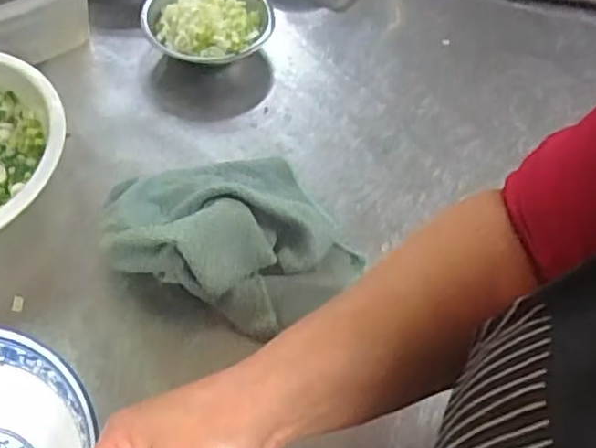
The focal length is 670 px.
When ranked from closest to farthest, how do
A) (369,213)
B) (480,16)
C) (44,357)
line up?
1. (44,357)
2. (369,213)
3. (480,16)

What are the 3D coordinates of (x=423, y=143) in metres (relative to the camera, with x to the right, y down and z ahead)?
(0.109, -0.073, 0.615)

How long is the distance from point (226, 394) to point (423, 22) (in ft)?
1.74

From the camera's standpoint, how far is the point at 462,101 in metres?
0.64

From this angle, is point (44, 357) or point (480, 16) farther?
point (480, 16)

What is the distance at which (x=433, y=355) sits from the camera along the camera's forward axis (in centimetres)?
36.8

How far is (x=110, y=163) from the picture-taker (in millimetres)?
579

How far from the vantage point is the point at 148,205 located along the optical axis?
0.50 meters

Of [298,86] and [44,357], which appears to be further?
[298,86]

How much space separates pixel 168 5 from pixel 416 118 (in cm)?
27.1

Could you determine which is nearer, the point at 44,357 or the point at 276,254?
the point at 44,357

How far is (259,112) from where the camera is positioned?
24.59 inches

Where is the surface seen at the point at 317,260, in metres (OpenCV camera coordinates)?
(0.013, 0.027, 0.529)

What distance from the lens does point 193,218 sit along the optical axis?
1.567 ft

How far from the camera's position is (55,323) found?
49.5cm

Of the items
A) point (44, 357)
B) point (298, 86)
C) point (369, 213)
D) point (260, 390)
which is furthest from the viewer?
point (298, 86)

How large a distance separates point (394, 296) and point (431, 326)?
23mm

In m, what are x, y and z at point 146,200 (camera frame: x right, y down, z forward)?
(-0.116, -0.018, 0.498)

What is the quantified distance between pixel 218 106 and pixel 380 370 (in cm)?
35.7

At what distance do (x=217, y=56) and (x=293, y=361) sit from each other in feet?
1.24

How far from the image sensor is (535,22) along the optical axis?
0.74 metres

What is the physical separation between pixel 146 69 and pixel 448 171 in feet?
0.99

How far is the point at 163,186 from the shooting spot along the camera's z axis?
1.682ft
